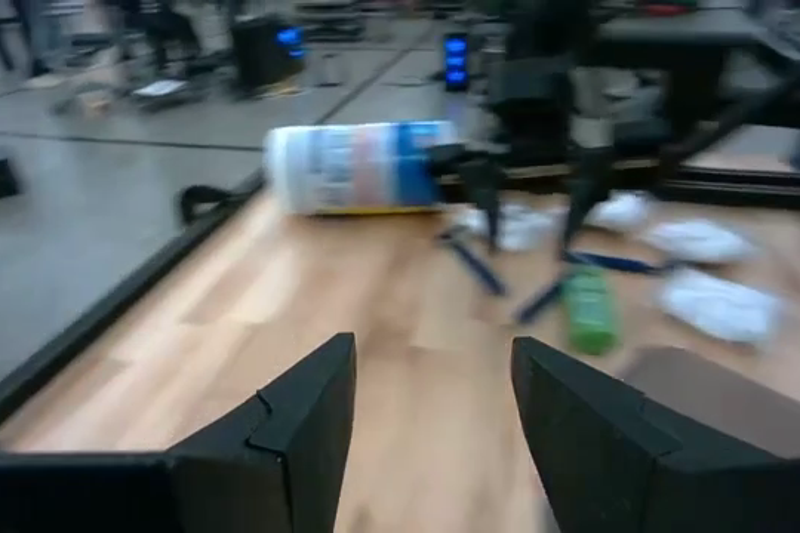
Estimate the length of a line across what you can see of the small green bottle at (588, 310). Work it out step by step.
Actual size: about 3.7 cm
Endpoints: (567, 314), (613, 306)
Size in the image = sqrt((613 - 567)^2 + (314 - 306)^2) = 47 px
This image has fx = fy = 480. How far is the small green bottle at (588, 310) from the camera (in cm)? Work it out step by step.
Depth = focal length * actual size / size in the image = 480 * 3.7 / 47 = 37.8 cm
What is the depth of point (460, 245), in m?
0.522
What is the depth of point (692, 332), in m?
0.401
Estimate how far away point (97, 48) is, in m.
3.781
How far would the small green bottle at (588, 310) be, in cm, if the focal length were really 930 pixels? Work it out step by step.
Depth = focal length * actual size / size in the image = 930 * 3.7 / 47 = 73.2 cm
